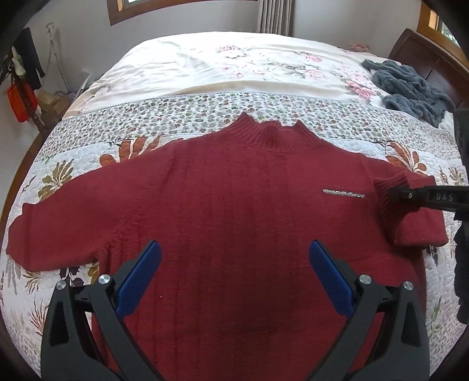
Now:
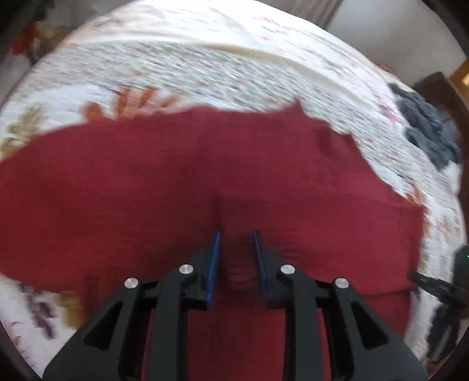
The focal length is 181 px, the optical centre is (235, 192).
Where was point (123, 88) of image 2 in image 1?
[123, 141]
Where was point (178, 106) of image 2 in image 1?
[160, 145]
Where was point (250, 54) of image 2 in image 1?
[211, 89]
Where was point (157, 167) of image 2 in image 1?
[147, 183]
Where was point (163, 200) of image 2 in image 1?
[151, 199]
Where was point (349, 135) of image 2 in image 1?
[299, 124]
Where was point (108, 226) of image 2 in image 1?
[120, 219]
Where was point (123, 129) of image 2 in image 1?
[126, 167]
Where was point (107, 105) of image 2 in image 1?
[115, 155]
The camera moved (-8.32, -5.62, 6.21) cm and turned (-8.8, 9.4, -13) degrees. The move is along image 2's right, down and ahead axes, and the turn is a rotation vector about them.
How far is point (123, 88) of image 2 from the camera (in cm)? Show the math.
Match in image 1: (123, 141)
Lens distortion: too large to triangulate
Estimated depth ≈ 17.3 cm
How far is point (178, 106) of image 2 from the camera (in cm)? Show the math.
Match in image 1: (160, 145)
Lens distortion: too large to triangulate
Estimated depth ≈ 18.8 cm
